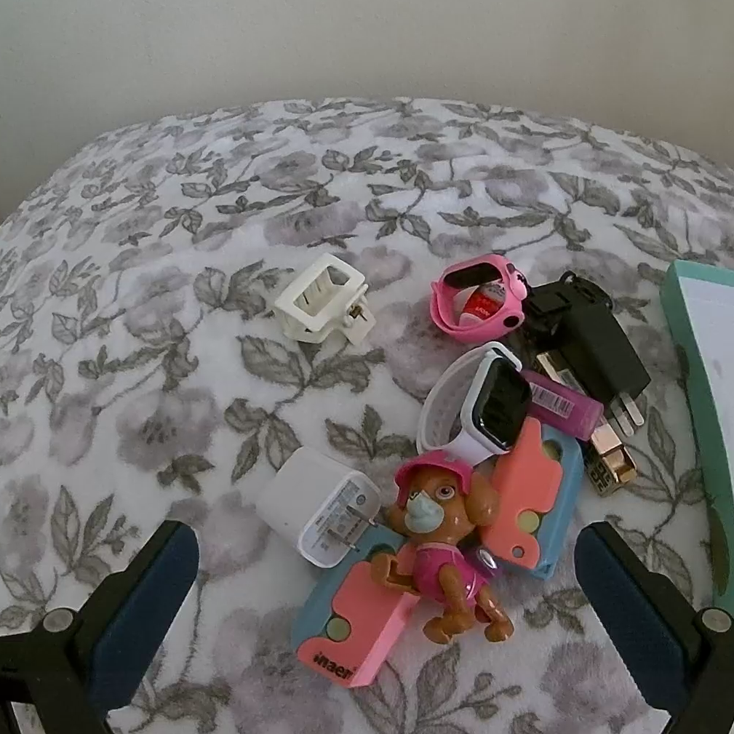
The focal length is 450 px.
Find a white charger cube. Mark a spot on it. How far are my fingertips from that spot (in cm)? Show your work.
Where the fingertips would meet: pixel (382, 514), depth ≈ 13.1 cm
White charger cube: pixel (317, 505), depth ≈ 17.4 cm
Forward = object depth − fingertip depth = 17.4 − 13.1 = 4.3 cm
Right of the fingertips ≈ -2.6 cm
Down from the fingertips ≈ 0.8 cm
Total distance = √(forward² + right² + down²) = √(4.3² + (-2.6)² + 0.8²) = 5.1 cm
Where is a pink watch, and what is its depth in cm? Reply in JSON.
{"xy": [477, 294], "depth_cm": 25.5}
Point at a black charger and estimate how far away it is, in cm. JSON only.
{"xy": [593, 338], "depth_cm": 20.6}
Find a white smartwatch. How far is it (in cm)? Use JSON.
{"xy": [484, 407], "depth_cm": 18.8}
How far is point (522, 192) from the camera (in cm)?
32.5
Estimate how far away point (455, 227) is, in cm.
31.5
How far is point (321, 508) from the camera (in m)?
0.173
